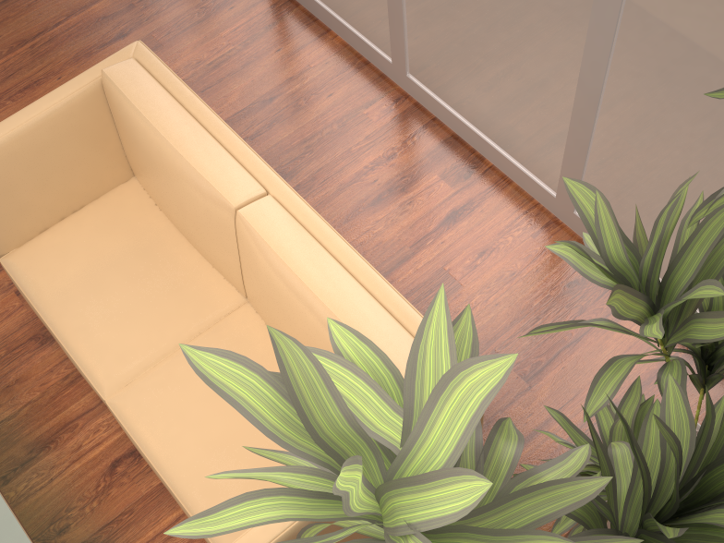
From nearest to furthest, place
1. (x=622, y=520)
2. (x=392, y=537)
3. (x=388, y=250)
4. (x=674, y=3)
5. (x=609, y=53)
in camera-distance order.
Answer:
(x=392, y=537), (x=622, y=520), (x=674, y=3), (x=609, y=53), (x=388, y=250)

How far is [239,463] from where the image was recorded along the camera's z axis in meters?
2.50

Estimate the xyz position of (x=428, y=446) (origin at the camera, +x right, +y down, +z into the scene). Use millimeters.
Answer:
(74, 196, 899)

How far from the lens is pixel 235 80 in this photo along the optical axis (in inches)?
158

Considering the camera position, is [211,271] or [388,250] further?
[388,250]

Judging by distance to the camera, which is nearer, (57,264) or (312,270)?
(312,270)

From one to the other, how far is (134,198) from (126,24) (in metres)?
1.51

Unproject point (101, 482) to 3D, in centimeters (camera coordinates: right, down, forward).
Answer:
(-96, 78, 296)

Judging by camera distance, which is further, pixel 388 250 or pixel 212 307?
pixel 388 250

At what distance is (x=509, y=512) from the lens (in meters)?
1.01

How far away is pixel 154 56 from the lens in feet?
9.73

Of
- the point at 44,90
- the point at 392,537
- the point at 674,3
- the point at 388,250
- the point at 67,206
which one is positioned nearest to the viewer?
the point at 392,537

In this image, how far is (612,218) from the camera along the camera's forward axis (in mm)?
1597

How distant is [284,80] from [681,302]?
2.74m

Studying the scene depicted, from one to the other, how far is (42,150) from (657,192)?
2.11m

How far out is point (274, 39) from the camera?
13.6 feet

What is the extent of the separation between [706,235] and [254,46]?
2.94 metres

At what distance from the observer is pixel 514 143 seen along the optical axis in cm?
335

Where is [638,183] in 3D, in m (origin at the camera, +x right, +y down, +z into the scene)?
(0.95, -0.30, 2.85)

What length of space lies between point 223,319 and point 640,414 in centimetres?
143

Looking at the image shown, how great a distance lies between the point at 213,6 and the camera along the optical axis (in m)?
4.30

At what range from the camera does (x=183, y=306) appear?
2.86 metres

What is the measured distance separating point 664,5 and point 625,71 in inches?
11.5
